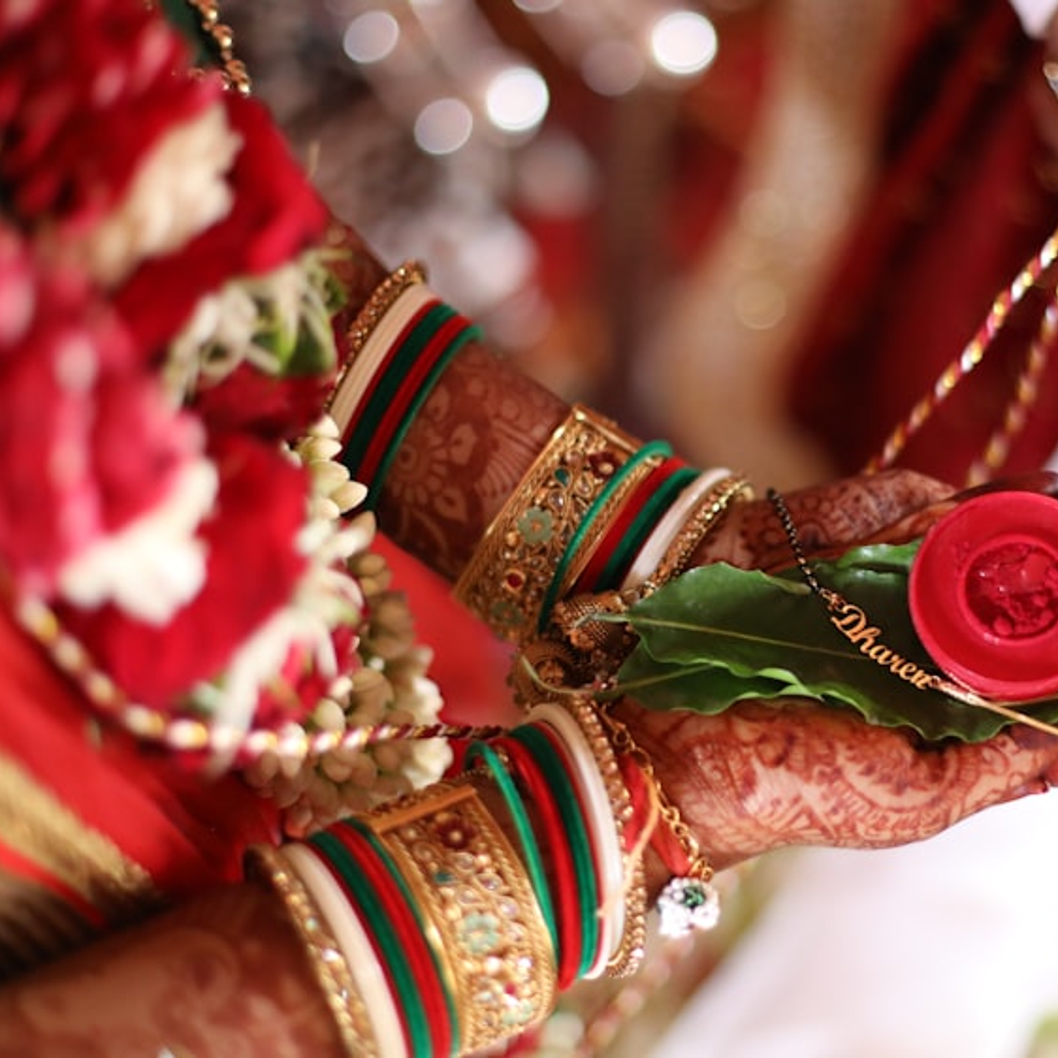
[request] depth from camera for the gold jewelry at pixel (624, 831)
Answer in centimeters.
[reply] ~45 cm.
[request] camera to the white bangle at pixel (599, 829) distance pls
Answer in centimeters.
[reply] ~45 cm.
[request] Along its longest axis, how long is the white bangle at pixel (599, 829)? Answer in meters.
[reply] ~0.07 m.
